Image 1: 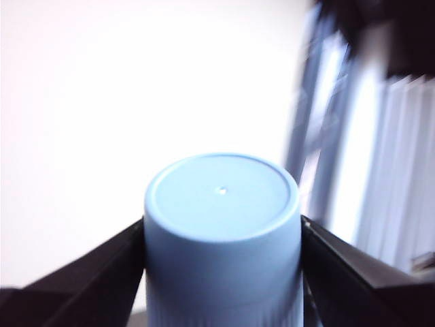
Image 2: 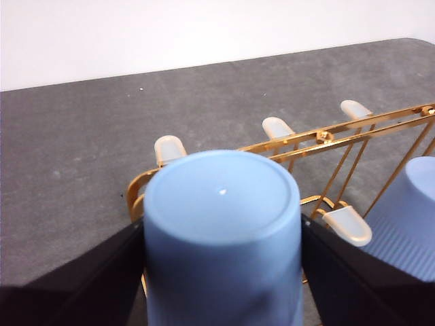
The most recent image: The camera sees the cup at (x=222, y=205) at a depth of 9.7 cm.
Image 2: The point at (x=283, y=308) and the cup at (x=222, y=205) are 4.0 cm apart.
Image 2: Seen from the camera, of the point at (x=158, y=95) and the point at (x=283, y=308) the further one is the point at (x=158, y=95).
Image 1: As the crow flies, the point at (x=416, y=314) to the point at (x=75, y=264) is 8.7 cm.
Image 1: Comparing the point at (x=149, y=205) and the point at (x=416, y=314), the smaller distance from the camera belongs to the point at (x=416, y=314).
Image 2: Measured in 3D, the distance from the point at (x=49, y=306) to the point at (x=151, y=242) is 3.5 cm.
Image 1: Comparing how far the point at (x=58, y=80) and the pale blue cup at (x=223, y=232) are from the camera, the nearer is the pale blue cup at (x=223, y=232).
